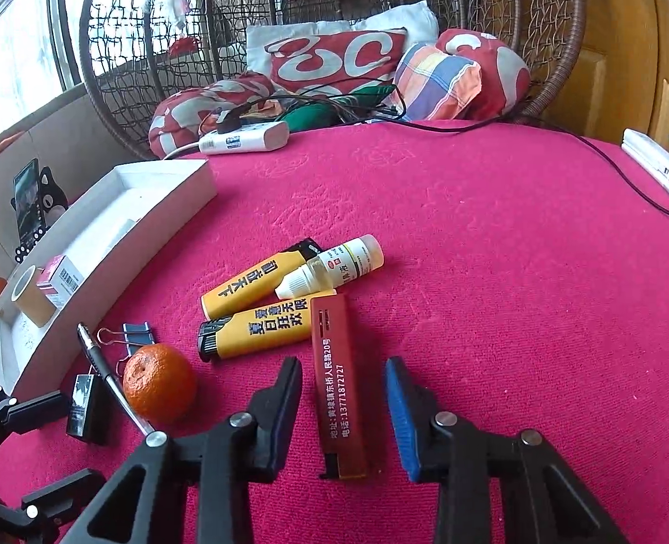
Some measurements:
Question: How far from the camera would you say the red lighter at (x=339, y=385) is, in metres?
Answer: 0.110 metres.

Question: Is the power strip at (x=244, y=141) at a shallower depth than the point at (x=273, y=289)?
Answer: No.

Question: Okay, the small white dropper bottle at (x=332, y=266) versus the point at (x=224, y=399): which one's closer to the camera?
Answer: The point at (x=224, y=399).

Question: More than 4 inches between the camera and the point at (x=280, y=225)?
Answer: Yes.

